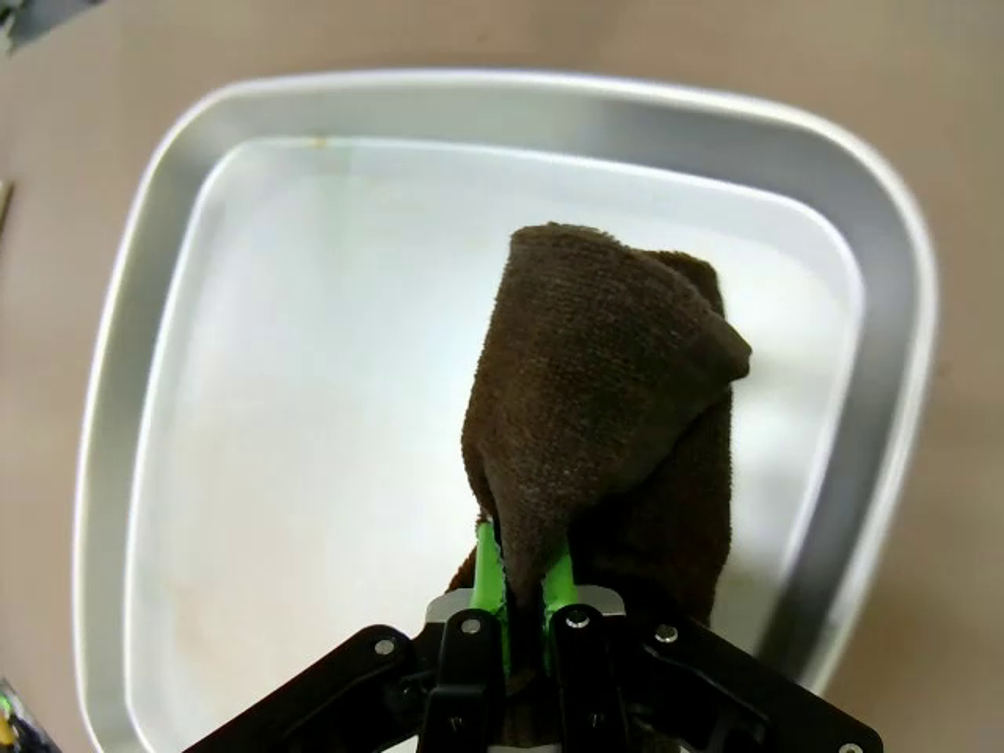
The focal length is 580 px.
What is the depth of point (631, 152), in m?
0.163
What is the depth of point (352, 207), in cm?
20.0
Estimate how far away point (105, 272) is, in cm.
25.8
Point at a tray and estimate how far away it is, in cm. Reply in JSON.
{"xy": [502, 94], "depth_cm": 16.3}
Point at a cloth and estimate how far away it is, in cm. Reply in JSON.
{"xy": [604, 394], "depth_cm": 11.6}
